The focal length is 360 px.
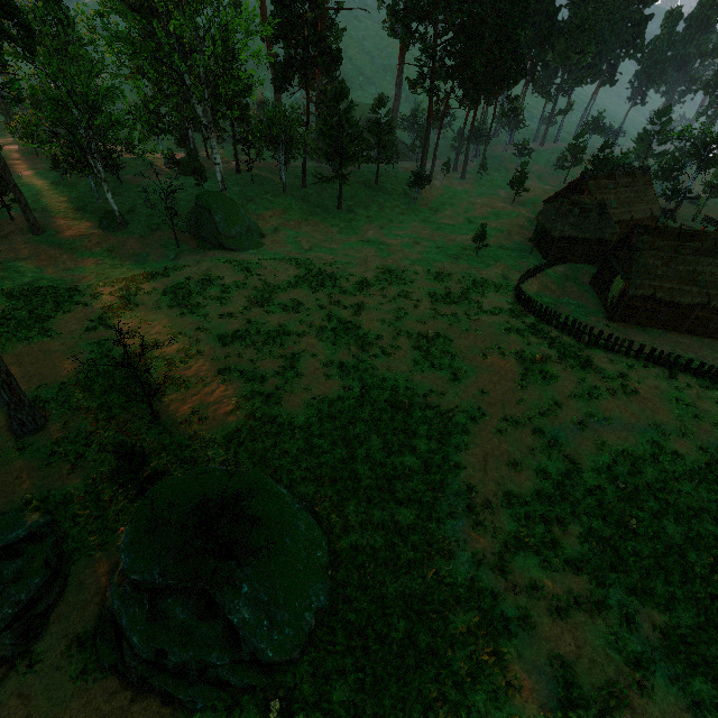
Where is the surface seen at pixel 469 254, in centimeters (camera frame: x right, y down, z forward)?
(1296, -1230, 4209)

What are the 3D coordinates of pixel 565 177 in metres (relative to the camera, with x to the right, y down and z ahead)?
(39.46, -34.54, 68.44)

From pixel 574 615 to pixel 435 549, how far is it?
514 centimetres

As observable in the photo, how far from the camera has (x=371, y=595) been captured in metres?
13.3

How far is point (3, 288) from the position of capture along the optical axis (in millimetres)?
28297

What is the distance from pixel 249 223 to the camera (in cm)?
4088

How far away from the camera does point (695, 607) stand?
13.3m

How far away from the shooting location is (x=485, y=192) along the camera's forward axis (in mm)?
64000

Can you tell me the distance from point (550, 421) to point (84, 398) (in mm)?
26068

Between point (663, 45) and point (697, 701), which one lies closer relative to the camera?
point (697, 701)

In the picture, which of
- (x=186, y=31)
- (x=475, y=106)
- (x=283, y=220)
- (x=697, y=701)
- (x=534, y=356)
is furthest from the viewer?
(x=475, y=106)

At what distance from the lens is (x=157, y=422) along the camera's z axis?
18.9 metres

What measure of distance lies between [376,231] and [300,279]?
17337mm

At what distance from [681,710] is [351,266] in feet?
117

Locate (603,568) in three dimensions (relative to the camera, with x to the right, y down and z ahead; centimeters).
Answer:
(970, 831, 1427)

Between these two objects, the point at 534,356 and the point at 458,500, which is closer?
the point at 458,500

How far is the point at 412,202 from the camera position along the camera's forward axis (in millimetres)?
55031

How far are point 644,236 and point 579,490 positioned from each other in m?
27.0

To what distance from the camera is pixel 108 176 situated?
169 feet

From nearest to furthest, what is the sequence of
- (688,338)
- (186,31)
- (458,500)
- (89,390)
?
1. (458,500)
2. (89,390)
3. (186,31)
4. (688,338)

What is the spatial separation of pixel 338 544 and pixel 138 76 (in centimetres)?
3720

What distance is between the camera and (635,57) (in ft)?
250

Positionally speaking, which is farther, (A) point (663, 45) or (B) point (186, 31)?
(A) point (663, 45)
